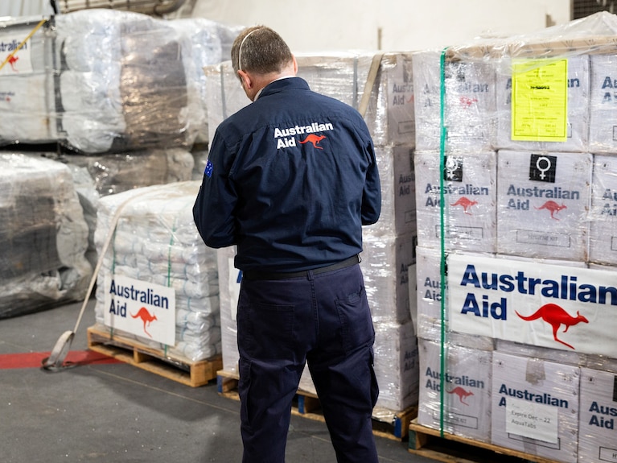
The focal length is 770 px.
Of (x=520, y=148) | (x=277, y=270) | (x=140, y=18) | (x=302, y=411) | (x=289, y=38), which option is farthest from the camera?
(x=289, y=38)

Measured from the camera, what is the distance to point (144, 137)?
684 centimetres

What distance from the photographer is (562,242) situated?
3.26 meters

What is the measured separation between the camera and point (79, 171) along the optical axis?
22.5ft

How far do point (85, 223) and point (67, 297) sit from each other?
68 centimetres

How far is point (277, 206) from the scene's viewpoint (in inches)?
104

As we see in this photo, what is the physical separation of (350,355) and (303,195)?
2.07 feet

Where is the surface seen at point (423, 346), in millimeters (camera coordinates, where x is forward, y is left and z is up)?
(3757, -561, -562)

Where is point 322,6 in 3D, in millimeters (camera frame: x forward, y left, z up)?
(8606, -153, 2525)

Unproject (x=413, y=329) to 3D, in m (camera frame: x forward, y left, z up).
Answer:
(4.06, -0.56, -0.52)

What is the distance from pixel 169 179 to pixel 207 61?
1173 millimetres

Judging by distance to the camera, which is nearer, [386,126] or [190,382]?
[386,126]

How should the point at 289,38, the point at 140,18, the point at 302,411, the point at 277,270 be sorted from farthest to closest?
1. the point at 289,38
2. the point at 140,18
3. the point at 302,411
4. the point at 277,270

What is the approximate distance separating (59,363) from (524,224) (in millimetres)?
3294

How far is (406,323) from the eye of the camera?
157 inches

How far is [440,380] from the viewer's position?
371 centimetres

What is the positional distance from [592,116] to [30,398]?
139 inches

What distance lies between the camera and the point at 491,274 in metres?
3.45

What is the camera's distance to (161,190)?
5318mm

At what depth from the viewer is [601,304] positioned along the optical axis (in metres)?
3.20

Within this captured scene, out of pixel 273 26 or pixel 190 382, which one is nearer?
pixel 190 382

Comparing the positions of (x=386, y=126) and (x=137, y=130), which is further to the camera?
(x=137, y=130)

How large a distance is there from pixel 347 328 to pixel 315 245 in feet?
1.06
